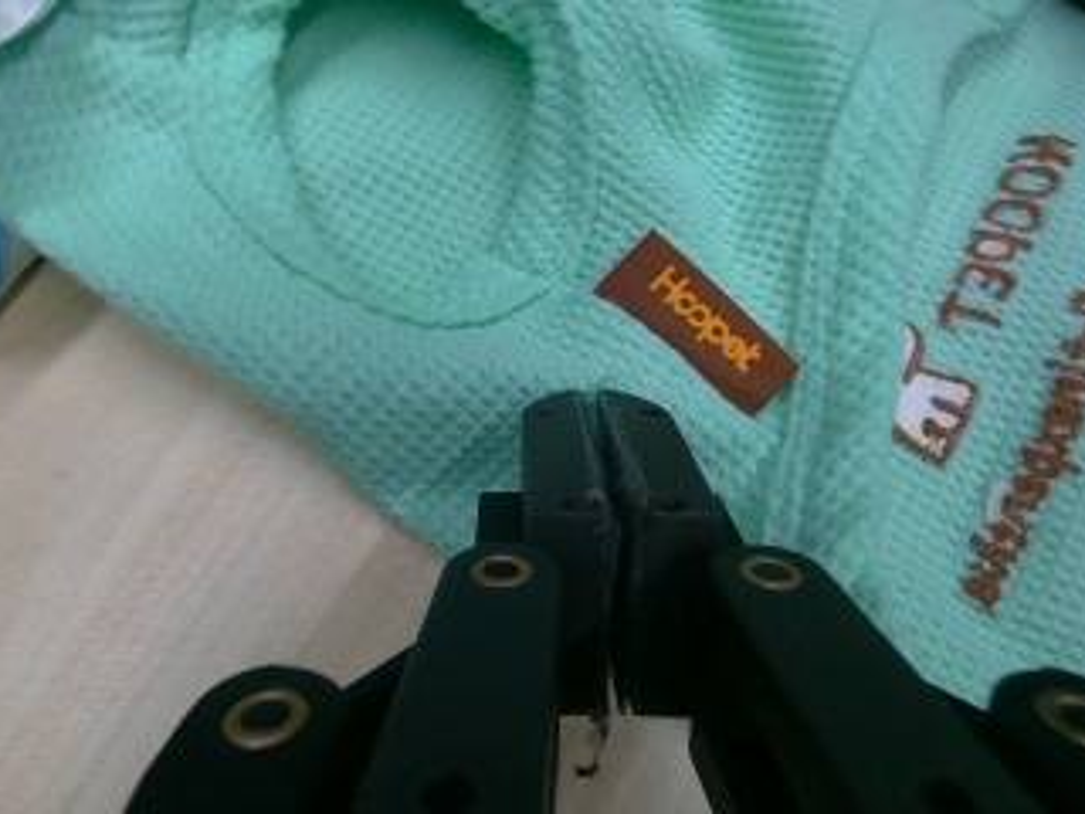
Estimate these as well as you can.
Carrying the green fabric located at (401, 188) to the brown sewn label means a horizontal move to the right in the frame.
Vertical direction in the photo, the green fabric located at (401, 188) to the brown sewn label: down.
